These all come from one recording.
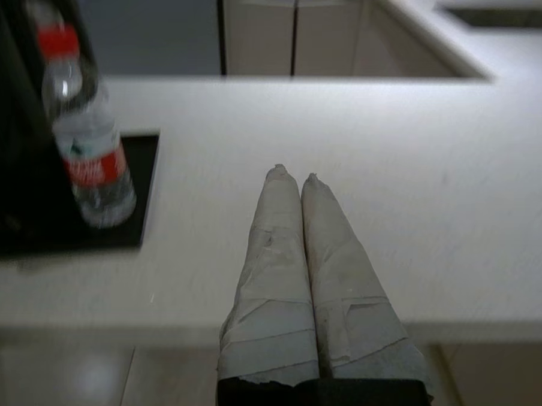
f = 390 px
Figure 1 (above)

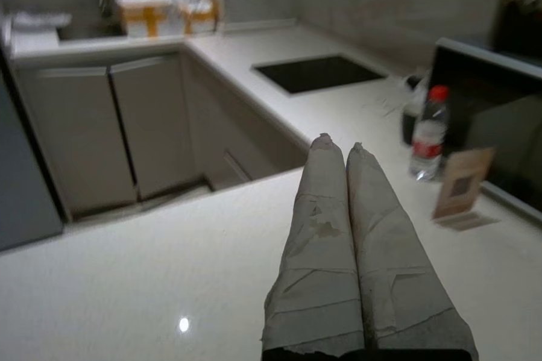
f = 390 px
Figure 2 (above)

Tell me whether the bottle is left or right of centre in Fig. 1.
left

